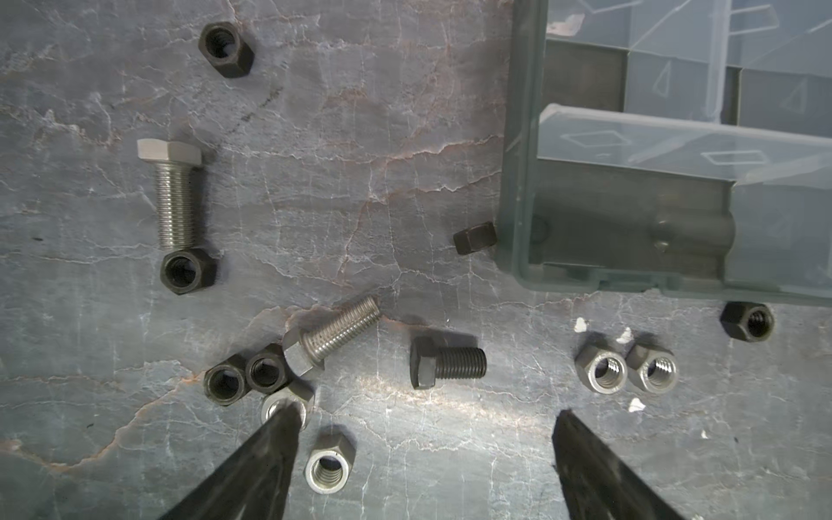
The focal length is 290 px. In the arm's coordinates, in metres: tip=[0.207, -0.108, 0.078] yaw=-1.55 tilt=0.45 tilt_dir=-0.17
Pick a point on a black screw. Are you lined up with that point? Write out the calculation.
Black screw: at (434, 362)
Going straight down, the gripper lands at: (412, 359)
Offset right in the picture ≈ 0.011 m
Offset up in the picture ≈ 0.000 m
Picture right, in the arm's axes = (cos(yaw), sin(yaw)) = (cos(-1.55), sin(-1.55)) = (0.021, -1.000)
Picture up, in the arm's axes = (-sin(yaw), cos(yaw)) = (1.000, 0.021)
Move = offset right × picture right + offset up × picture up = 0.011 × (0.021, -1.000) + 0.000 × (1.000, 0.021) = (0.000, -0.011) m
Target = tip + move = (0.207, -0.108) + (0.000, -0.011) = (0.207, -0.119) m
Distance to move = √(0.000² + (-0.011)²) = 0.011 m
Lined up (within 0.02 m)? 0.011 < 0.02, so yes
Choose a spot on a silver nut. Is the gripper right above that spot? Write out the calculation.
Silver nut: at (330, 461)
Going straight down, the gripper lands at: (412, 359)
Offset right in the picture ≈ -0.046 m
Offset up in the picture ≈ -0.060 m
Picture right, in the arm's axes = (cos(yaw), sin(yaw)) = (cos(-1.55), sin(-1.55)) = (0.021, -1.000)
Picture up, in the arm's axes = (-sin(yaw), cos(yaw)) = (1.000, 0.021)
Move = offset right × picture right + offset up × picture up = -0.046 × (0.021, -1.000) + (-0.060) × (1.000, 0.021) = (-0.061, 0.045) m
Target = tip + move = (0.207, -0.108) + (-0.061, 0.045) = (0.146, -0.063) m
Distance to move = √((-0.061)² + 0.045²) = 0.076 m
Lined up (within 0.02 m)? 0.076 ≥ 0.02, so no
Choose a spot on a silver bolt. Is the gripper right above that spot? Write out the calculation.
Silver bolt: at (174, 157)
Going straight down, the gripper lands at: (412, 359)
Offset right in the picture ≈ -0.113 m
Offset up in the picture ≈ 0.093 m
Picture right, in the arm's axes = (cos(yaw), sin(yaw)) = (cos(-1.55), sin(-1.55)) = (0.021, -1.000)
Picture up, in the arm's axes = (-sin(yaw), cos(yaw)) = (1.000, 0.021)
Move = offset right × picture right + offset up × picture up = -0.113 × (0.021, -1.000) + 0.093 × (1.000, 0.021) = (0.091, 0.115) m
Target = tip + move = (0.207, -0.108) + (0.091, 0.115) = (0.298, 0.007) m
Distance to move = √(0.091² + 0.115²) = 0.147 m
Lined up (within 0.02 m)? 0.147 ≥ 0.02, so no
